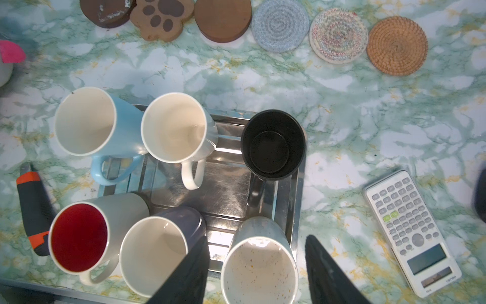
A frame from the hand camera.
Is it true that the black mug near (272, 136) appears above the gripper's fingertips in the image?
Yes
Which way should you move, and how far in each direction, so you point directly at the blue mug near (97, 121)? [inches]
Left by 9.3 inches, then up by 0.3 inches
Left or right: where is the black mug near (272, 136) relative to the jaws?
Right
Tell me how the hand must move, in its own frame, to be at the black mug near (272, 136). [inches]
Right by 1.3 inches, then down by 1.2 inches, then forward by 8.6 inches
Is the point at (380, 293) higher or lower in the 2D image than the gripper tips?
Lower
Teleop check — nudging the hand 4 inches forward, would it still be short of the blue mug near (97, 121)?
Yes
